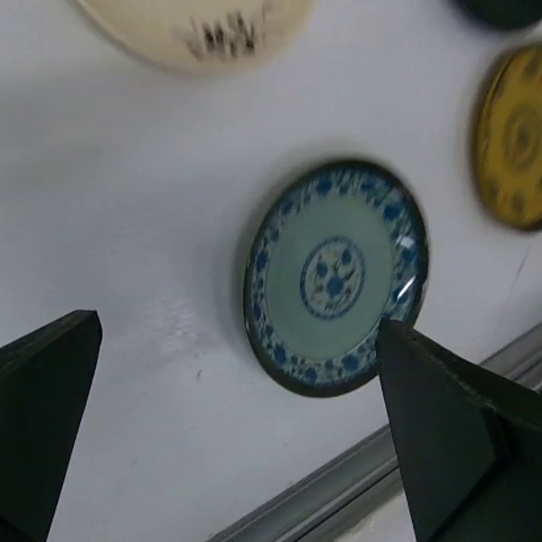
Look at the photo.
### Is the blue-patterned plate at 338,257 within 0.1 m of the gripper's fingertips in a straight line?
No.

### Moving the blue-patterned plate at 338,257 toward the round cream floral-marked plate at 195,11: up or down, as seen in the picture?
Up.

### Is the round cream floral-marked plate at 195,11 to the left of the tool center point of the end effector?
Yes.

